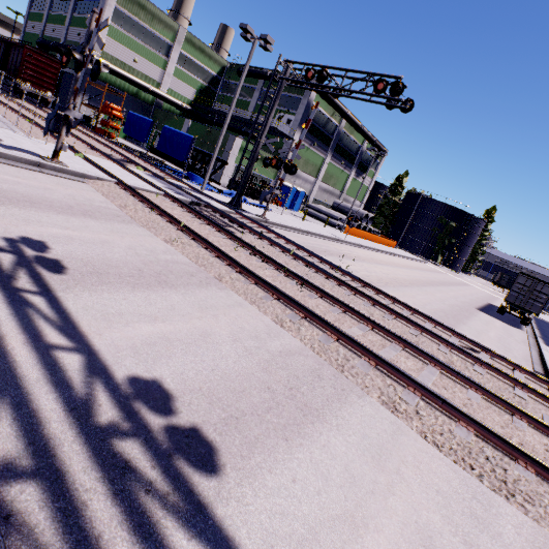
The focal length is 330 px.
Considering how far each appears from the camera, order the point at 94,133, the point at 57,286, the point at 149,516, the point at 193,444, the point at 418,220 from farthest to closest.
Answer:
the point at 418,220, the point at 94,133, the point at 57,286, the point at 193,444, the point at 149,516

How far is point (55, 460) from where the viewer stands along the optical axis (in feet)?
9.34

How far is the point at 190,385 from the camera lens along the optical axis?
4.26 metres

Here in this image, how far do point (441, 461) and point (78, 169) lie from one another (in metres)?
14.0

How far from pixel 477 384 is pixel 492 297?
41.4 meters

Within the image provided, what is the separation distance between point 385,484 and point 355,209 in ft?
151

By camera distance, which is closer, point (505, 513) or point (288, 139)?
point (505, 513)

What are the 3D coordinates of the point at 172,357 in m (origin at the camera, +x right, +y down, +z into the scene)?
(-1.36, 1.09, 4.63)

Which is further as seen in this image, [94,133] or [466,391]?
[94,133]

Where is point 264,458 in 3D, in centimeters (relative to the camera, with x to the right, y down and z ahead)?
(-9, 192, 362)

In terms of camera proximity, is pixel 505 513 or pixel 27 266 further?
pixel 27 266

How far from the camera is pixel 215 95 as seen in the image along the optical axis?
151 feet

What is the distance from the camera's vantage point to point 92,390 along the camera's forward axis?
3628mm

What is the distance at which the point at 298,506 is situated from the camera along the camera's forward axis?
10.7 feet

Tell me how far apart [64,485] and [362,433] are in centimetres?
344

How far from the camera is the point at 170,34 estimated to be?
38439mm

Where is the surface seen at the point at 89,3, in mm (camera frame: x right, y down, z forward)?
(-20119, -29686, 35692)

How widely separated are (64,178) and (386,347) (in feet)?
37.9

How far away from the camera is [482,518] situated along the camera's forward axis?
157 inches

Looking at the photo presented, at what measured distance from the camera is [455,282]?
38.9m

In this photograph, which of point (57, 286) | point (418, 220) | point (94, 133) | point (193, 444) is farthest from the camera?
point (418, 220)

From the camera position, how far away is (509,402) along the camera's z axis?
6937 millimetres

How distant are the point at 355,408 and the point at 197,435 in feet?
8.47
